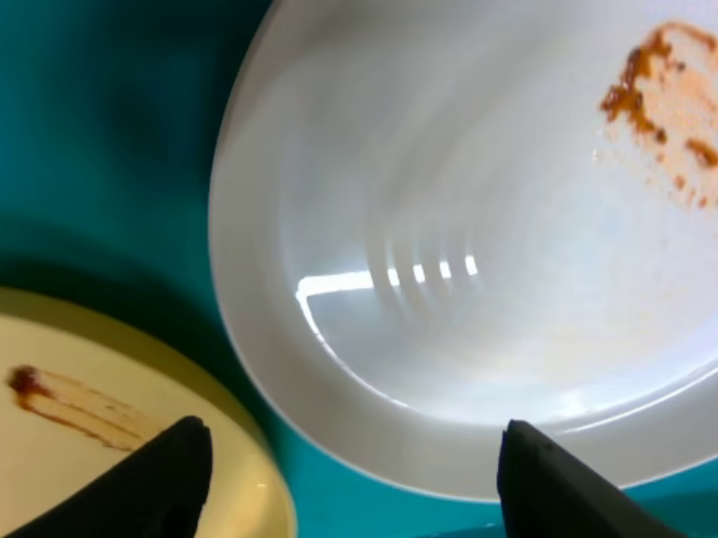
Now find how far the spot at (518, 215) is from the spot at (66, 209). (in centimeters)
The distance from the spot at (66, 209) to the spot at (518, 215) is 11.7 centimeters.
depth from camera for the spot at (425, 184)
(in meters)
The spot at (425, 184) has a depth from the camera of 0.123 meters.
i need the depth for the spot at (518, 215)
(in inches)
The camera is separated from the spot at (518, 215) by 5.1 inches.
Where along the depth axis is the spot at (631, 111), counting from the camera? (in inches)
The distance from the camera to the spot at (631, 111) is 4.6 inches.
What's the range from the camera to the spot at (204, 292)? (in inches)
The camera sees the spot at (204, 292) at a depth of 5.4 inches.
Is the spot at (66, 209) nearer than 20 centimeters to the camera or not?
Yes
